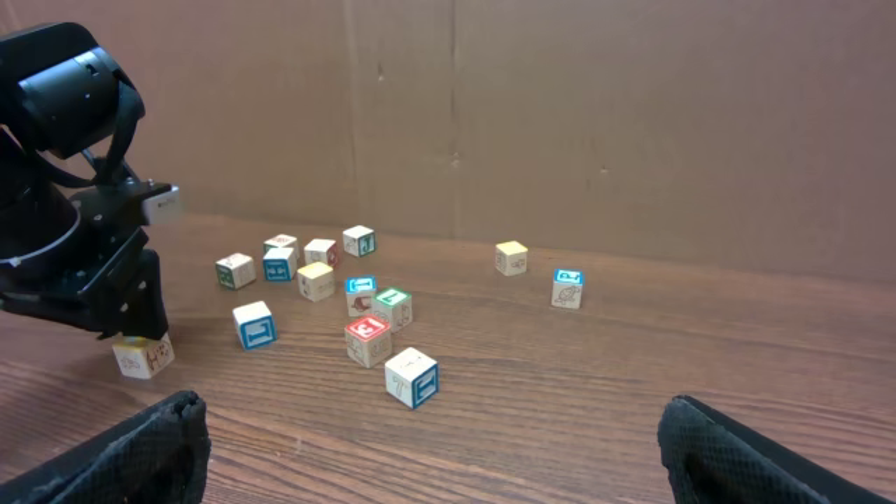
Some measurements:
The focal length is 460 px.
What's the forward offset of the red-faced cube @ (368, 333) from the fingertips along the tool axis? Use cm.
Looks like 25.7 centimeters.

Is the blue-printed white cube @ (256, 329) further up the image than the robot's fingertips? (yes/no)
Yes.

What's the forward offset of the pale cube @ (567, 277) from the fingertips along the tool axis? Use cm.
Looks like 35.2 centimeters.

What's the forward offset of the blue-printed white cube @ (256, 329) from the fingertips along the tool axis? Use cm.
Looks like 28.0 centimeters.

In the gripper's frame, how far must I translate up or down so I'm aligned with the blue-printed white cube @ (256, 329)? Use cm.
Move the gripper 17.1 centimeters down.

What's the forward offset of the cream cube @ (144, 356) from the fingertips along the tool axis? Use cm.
Looks like 23.5 centimeters.

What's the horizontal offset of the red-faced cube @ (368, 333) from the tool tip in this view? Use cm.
Something like 6.7 centimeters left.

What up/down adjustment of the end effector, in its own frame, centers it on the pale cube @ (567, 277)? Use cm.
The up/down offset of the pale cube @ (567, 277) from the tool axis, in the gripper's own frame, is 15.4 centimeters down.

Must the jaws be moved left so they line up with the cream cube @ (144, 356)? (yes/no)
Yes

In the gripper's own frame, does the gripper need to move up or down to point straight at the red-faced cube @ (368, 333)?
Go down.

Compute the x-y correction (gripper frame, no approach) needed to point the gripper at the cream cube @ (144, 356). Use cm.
Move the gripper 25.4 centimeters left and 16.8 centimeters down.

